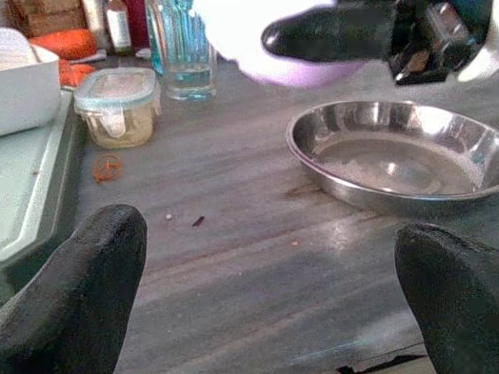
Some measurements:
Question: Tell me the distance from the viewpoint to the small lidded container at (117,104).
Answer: approximately 29.9 cm

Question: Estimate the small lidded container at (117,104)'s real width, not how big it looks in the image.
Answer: approximately 6.6 cm

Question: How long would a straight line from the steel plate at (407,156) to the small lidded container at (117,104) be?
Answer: approximately 22.7 cm

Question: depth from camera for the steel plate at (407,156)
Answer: approximately 29.4 cm

